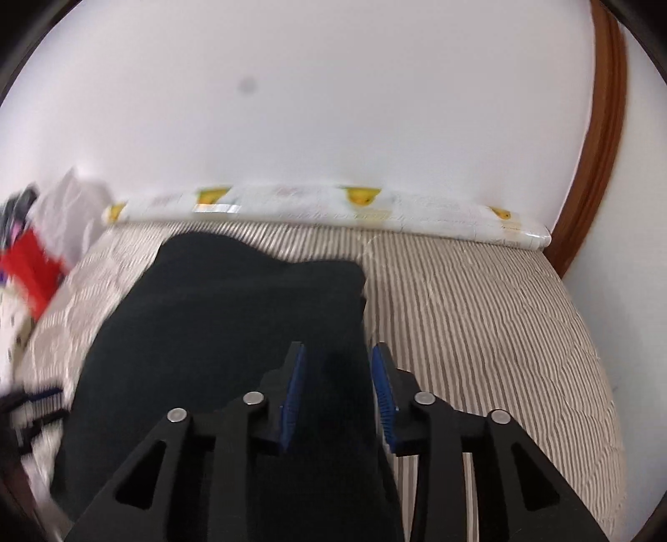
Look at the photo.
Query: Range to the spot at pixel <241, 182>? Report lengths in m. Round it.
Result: 0.39 m.
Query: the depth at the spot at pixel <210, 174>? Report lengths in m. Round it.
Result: 0.37 m.
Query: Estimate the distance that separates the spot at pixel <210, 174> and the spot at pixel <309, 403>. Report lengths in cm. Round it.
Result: 41 cm.
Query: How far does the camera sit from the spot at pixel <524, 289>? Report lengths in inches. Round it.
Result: 12 in.
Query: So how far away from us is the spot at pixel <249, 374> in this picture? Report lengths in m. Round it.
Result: 0.15 m.
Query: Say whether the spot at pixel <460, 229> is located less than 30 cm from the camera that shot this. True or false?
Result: False.
